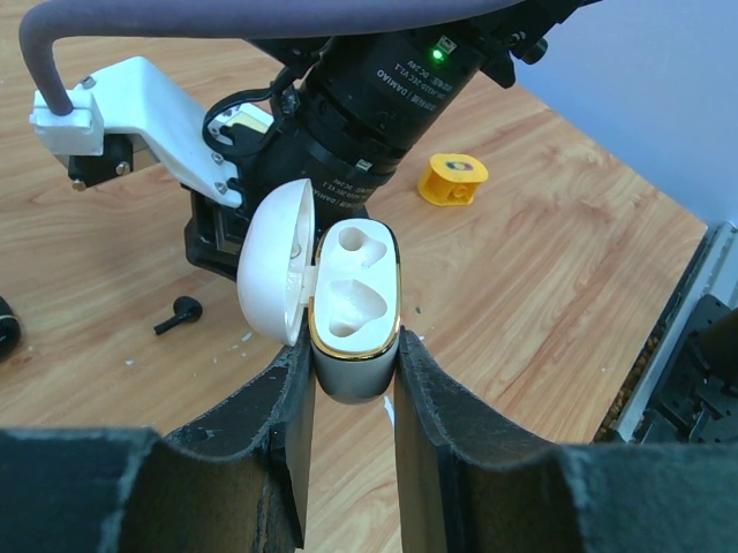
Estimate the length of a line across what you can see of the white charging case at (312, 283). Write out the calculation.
Real size ≈ 4.2 cm
Edges: (243, 243), (398, 334)
Size in the image = √((398 − 243)² + (334 − 243)²) = 180 px
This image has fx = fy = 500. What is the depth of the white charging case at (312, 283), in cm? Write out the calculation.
Distance from the camera = focal length × real size / size in the image = 500 × 4.2 / 180 = 11.7 cm
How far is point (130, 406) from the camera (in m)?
0.269
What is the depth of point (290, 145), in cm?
21.6
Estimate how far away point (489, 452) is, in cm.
6.8
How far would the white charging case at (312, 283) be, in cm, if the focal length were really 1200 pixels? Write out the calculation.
Distance from the camera = focal length × real size / size in the image = 1200 × 4.2 / 180 = 28.0 cm
